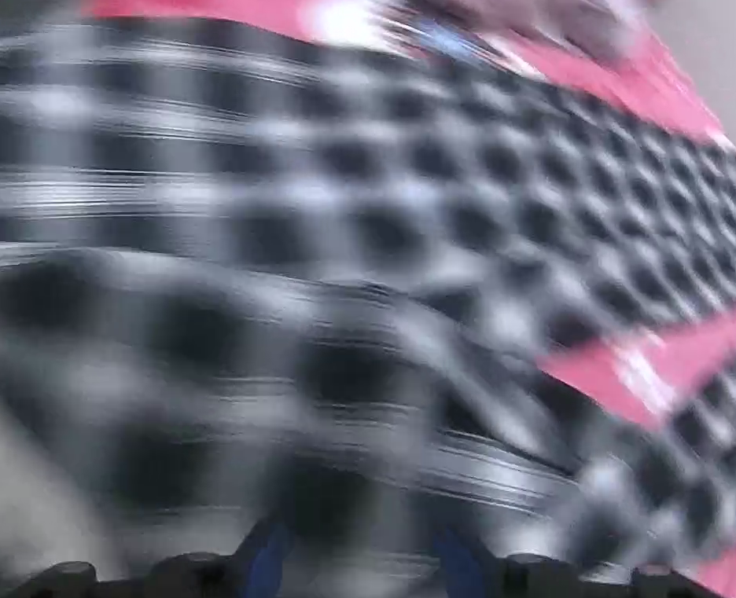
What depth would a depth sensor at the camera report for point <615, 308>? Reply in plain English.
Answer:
The picture puts point <615, 308> at a depth of 385 millimetres.
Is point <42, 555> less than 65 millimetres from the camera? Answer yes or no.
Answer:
no
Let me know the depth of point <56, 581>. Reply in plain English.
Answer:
From the lens, point <56, 581> is about 82 millimetres away.
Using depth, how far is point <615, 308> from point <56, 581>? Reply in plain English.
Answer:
The actual distance between point <615, 308> and point <56, 581> is close to 381 millimetres.
